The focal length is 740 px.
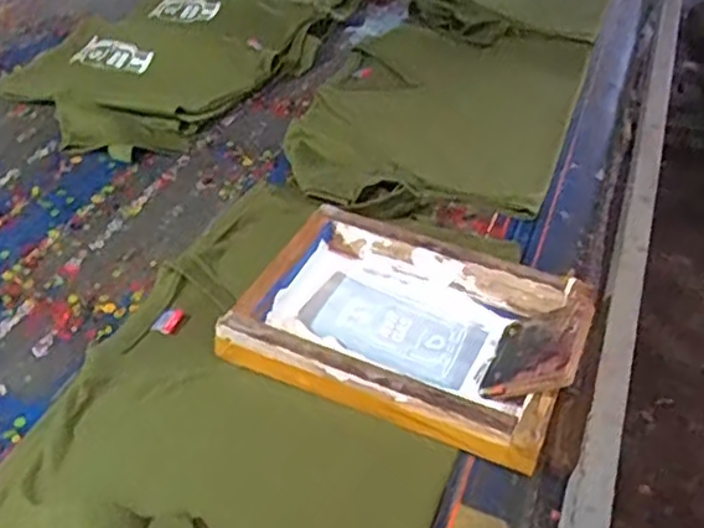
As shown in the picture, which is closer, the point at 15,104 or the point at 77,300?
the point at 77,300

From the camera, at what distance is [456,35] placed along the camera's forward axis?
1.366 meters

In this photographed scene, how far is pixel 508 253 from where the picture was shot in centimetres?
81.3

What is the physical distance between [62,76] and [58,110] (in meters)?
0.101

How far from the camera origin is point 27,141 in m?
0.980

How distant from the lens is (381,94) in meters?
1.199

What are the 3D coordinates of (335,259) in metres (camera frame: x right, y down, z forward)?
(-0.019, -0.005, 0.823)

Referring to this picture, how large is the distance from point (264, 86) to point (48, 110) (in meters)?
0.310

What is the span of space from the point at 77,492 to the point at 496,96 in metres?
1.036

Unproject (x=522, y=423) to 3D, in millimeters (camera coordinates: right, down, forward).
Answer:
(143, 134, 620)

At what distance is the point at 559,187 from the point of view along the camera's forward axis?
993 millimetres

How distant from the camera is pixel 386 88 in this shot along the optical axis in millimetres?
1199

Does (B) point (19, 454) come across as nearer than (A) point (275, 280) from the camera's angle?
Yes

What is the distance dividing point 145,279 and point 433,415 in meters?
0.351

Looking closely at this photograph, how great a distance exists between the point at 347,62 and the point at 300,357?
725 mm

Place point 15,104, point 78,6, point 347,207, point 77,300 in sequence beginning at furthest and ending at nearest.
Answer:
1. point 78,6
2. point 15,104
3. point 347,207
4. point 77,300

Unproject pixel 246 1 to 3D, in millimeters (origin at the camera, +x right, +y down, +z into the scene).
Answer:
(-184, -455, 1280)

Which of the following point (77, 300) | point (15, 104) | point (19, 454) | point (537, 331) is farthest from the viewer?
point (15, 104)

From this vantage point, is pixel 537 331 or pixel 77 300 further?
pixel 77 300

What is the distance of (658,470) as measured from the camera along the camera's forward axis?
5.851 ft

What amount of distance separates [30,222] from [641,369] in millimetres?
1475

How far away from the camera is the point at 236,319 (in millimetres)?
683

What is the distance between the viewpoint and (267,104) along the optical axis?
3.637 ft
